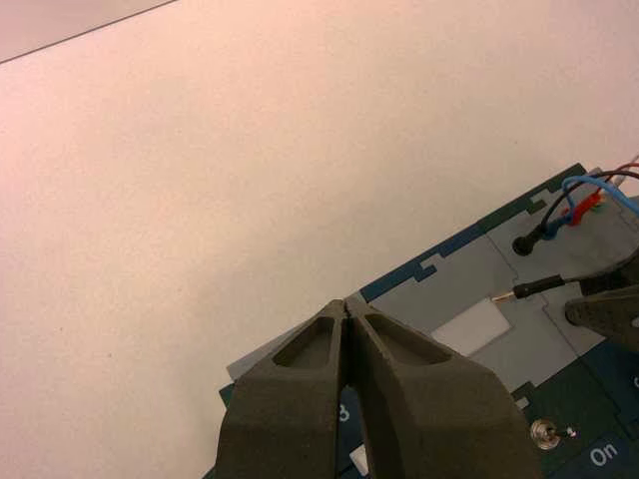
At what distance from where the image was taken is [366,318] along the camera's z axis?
4.61 inches

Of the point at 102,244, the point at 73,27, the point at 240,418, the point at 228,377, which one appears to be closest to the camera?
the point at 240,418

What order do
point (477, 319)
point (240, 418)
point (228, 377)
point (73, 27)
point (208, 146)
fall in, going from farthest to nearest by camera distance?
1. point (73, 27)
2. point (208, 146)
3. point (228, 377)
4. point (477, 319)
5. point (240, 418)

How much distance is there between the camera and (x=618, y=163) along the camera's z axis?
430 millimetres

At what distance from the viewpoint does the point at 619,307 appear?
22.4 centimetres

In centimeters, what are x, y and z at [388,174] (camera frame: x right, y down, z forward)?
(6.7, -6.4, 42.2)

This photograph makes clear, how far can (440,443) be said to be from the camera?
0.227 ft

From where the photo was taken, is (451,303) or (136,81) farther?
(136,81)

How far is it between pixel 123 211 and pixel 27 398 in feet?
0.575

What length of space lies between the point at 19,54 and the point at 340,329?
53.7 centimetres

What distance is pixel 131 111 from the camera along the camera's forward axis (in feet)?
1.458

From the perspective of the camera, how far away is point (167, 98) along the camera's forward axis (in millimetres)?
451

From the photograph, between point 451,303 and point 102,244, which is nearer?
point 451,303

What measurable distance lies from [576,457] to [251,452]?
27.0 centimetres

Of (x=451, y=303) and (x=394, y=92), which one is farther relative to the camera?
(x=394, y=92)

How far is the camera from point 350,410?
0.265m

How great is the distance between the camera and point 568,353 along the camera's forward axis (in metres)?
0.280

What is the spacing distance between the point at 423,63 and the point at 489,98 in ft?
0.262

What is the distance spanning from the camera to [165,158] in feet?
1.395

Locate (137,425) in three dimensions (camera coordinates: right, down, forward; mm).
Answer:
(-145, 149, 340)

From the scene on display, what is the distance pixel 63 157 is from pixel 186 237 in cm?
15.6

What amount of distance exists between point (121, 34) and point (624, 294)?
1.727 feet

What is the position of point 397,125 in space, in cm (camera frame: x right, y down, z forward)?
(8.0, -11.7, 44.2)
